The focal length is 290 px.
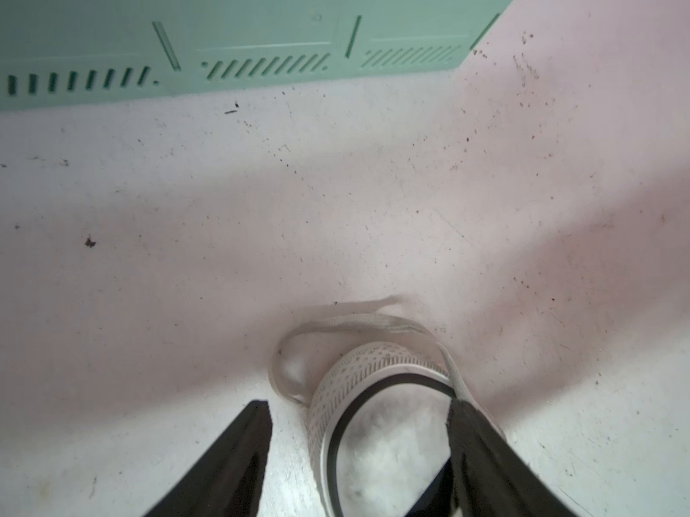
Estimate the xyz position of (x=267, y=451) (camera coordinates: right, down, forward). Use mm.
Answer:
(-25, 60, 99)

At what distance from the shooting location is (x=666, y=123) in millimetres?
237

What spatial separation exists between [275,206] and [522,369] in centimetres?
17.7

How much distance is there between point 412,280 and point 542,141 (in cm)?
14.0

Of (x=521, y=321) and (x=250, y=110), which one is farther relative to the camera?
(x=521, y=321)

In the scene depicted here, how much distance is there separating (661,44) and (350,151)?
31.8 centimetres

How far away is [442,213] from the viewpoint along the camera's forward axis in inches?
6.92

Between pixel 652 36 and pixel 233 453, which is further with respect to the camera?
pixel 652 36

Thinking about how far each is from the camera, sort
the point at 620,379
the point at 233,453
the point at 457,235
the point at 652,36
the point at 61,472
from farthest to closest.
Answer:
the point at 652,36 → the point at 620,379 → the point at 457,235 → the point at 61,472 → the point at 233,453

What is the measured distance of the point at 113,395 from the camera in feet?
0.43

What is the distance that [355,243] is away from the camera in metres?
0.16

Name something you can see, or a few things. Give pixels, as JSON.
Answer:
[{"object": "white lace", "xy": [348, 324]}]

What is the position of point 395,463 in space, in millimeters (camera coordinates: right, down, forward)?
(21, 78, 118)

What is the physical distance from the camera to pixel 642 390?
0.20 metres

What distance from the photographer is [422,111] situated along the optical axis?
7.03 inches

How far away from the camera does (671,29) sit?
0.824 ft

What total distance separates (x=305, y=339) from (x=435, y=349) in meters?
0.07

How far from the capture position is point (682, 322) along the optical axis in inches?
8.65
